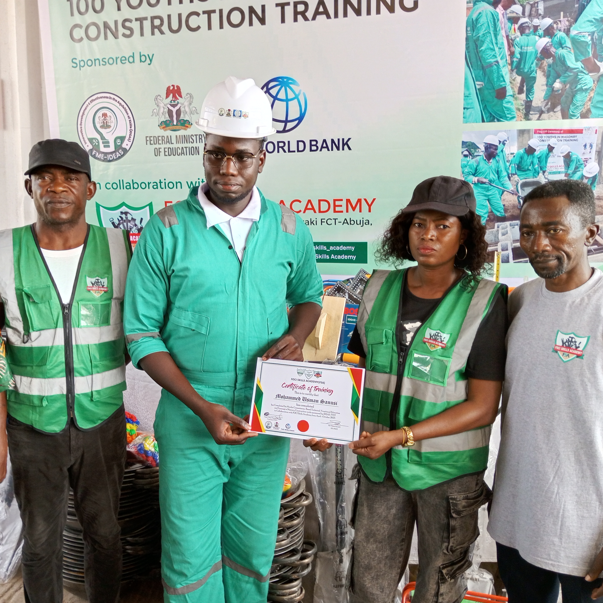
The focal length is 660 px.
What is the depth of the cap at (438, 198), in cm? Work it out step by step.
Opposite edges: (406, 206), (475, 210)
Real span ≈ 18.7 cm
Apparent span = √((475 - 406)² + (210 - 206)²) = 69 px
Depth = focal length · real span / apparent span = 660 · 18.7 / 69 = 178.9 cm
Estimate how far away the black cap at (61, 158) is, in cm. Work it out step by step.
Opposite edges: (29, 155), (89, 159)
Real span ≈ 18.1 cm
Apparent span = √((89 - 29)² + (159 - 155)²) = 60 px
Depth = focal length · real span / apparent span = 660 · 18.1 / 60 = 199.1 cm
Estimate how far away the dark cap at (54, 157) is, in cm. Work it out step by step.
Opposite edges: (28, 155), (89, 160)
Real span ≈ 18.3 cm
Apparent span = √((89 - 28)² + (160 - 155)²) = 61 px
Depth = focal length · real span / apparent span = 660 · 18.3 / 61 = 198.0 cm
